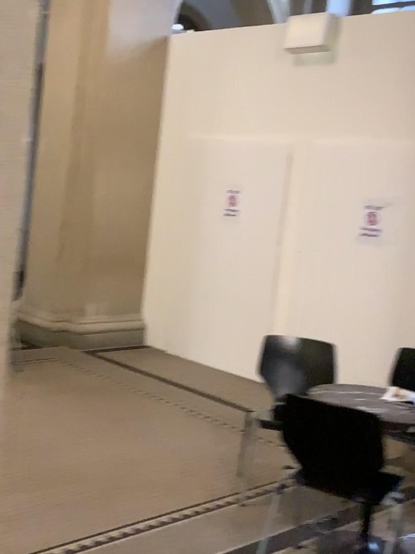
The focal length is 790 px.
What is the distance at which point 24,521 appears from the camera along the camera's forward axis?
12.0ft

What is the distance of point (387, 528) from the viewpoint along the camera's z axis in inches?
134

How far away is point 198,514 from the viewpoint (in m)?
4.01

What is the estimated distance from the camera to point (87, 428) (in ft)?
16.4

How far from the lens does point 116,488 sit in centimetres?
417

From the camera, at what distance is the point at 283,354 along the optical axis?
459 cm

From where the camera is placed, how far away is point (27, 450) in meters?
4.52
